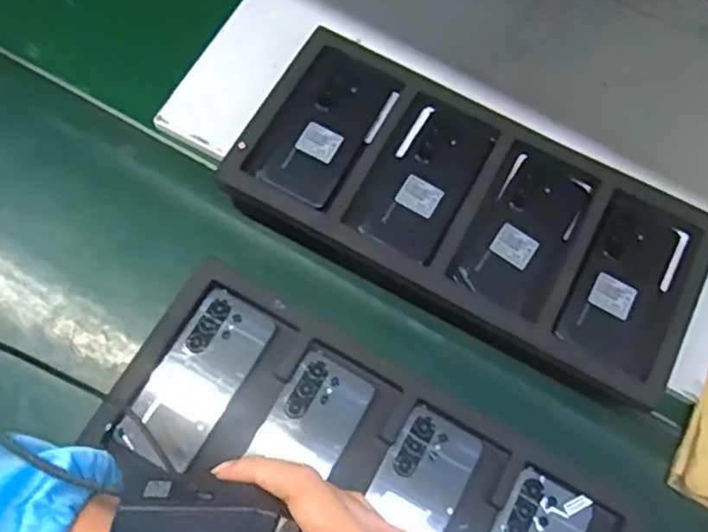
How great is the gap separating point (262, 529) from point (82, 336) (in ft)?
1.654

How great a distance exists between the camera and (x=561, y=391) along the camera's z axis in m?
0.730

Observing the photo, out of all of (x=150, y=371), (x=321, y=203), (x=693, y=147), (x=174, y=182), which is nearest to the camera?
(x=150, y=371)

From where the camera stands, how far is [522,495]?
2.043ft

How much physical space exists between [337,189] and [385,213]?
5.6cm

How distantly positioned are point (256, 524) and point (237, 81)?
24.72 inches

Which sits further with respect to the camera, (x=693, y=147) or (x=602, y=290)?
(x=693, y=147)

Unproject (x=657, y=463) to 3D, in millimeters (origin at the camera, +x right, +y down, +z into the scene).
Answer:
(322, 209, 713)

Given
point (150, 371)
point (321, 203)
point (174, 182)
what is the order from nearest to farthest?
point (150, 371), point (321, 203), point (174, 182)

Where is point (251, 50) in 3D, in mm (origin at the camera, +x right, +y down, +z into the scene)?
(-126, -266, 832)

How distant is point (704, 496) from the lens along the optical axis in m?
0.704

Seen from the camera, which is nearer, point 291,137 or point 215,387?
point 215,387

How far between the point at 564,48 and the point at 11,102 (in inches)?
27.94

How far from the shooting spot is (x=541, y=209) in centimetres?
71.1

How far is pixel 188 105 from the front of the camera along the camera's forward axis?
81.7cm

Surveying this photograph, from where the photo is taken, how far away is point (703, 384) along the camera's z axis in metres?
0.732

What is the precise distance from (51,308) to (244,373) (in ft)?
0.803

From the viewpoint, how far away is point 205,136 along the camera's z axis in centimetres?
80.4

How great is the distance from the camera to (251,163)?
27.34 inches

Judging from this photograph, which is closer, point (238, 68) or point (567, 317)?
point (567, 317)

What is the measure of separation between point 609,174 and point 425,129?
205 mm

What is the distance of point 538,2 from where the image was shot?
911 mm

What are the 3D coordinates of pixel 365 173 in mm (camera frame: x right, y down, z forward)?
(12, -97, 709)
